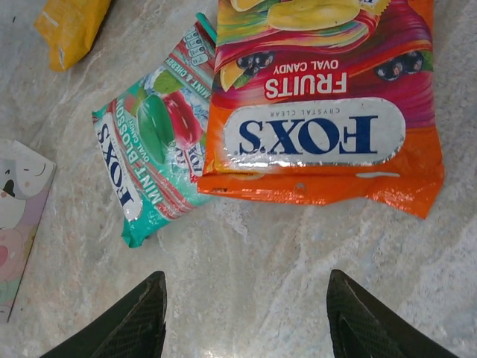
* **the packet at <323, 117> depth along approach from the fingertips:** 8.4 cm
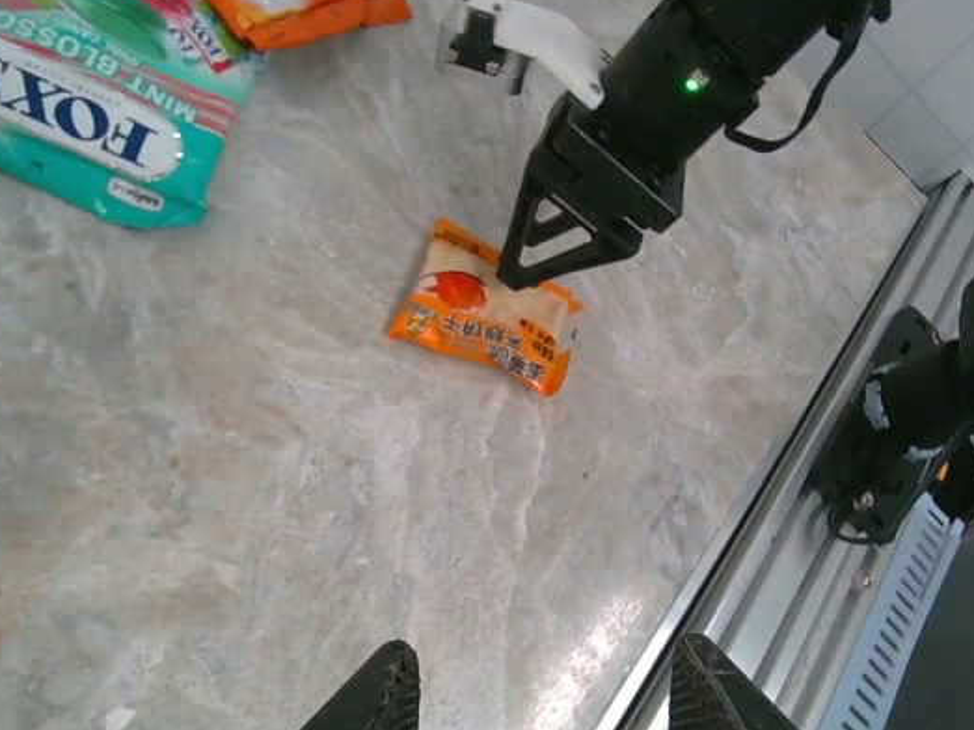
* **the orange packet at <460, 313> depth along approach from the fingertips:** 30.0 cm
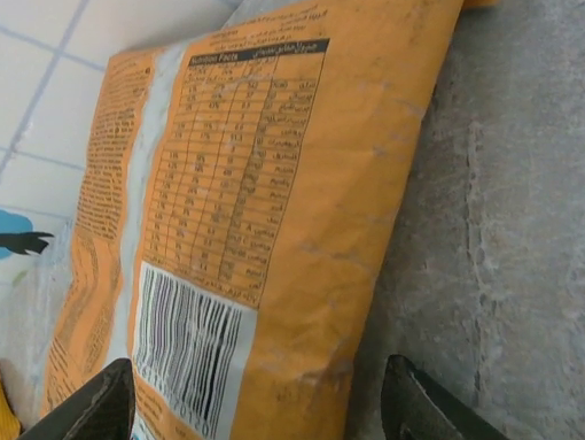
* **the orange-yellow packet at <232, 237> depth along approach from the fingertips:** 1.2 cm
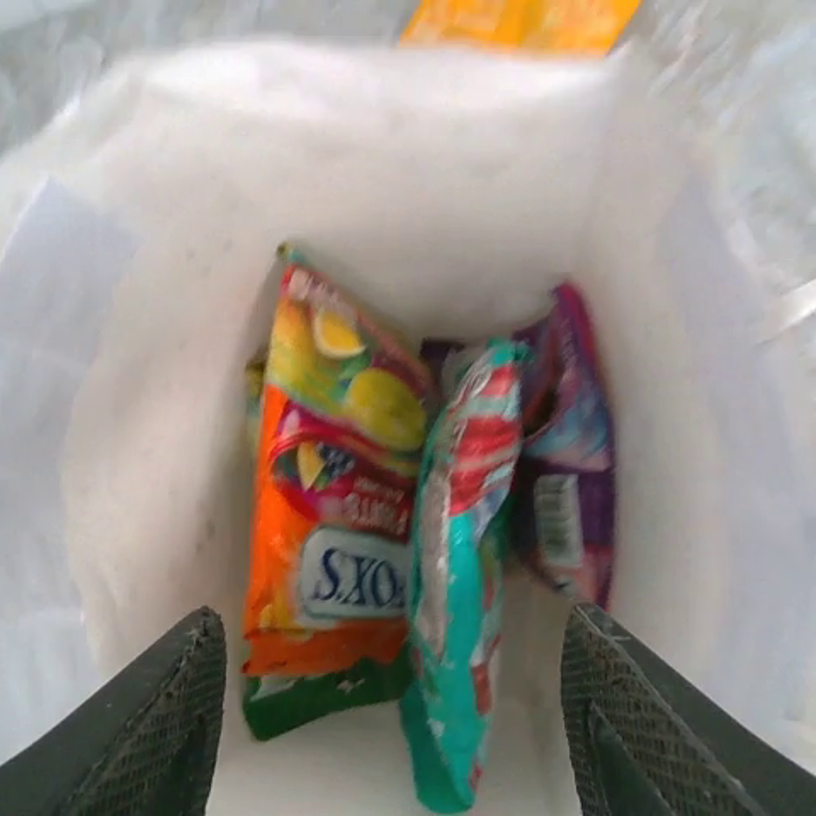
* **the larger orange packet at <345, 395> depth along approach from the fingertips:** 17.6 cm
